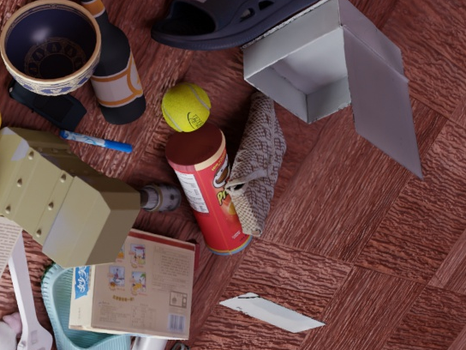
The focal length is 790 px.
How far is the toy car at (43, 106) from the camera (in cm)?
96.6
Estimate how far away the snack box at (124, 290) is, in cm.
117.3
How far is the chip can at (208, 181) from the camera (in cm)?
118.6
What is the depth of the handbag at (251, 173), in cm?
117.1
